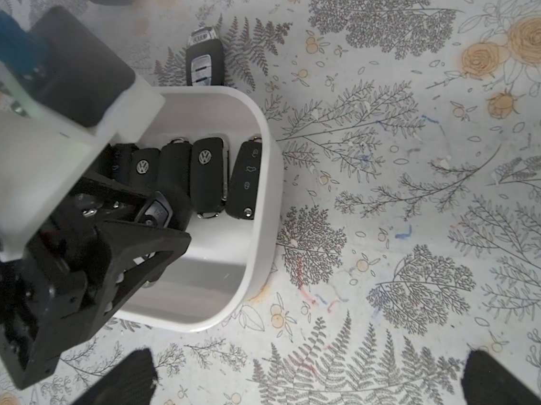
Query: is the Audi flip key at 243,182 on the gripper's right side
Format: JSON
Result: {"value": false}
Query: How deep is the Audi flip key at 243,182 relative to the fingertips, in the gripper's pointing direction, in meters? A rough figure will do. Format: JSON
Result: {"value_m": 0.18}
